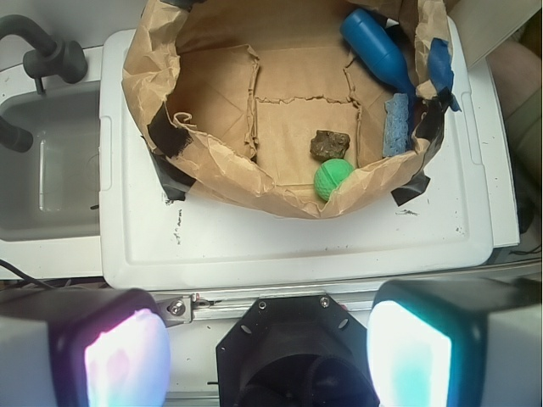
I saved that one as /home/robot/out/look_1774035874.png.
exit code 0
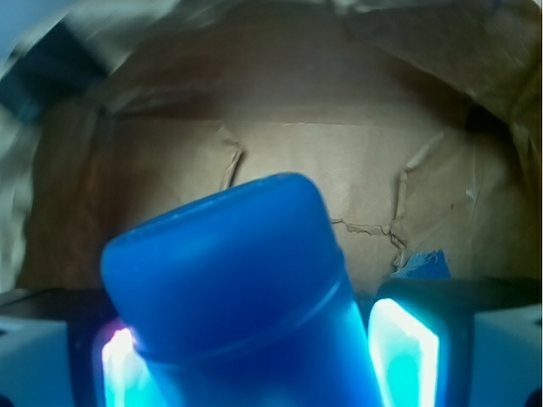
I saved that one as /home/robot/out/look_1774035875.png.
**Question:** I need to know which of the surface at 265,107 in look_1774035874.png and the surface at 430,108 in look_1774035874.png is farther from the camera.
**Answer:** surface at 265,107 in look_1774035874.png

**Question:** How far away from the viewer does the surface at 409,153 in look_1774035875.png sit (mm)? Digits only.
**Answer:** 172

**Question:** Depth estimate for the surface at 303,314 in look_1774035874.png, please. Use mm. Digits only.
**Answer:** 268

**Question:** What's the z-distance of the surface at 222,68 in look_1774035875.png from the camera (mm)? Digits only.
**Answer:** 168

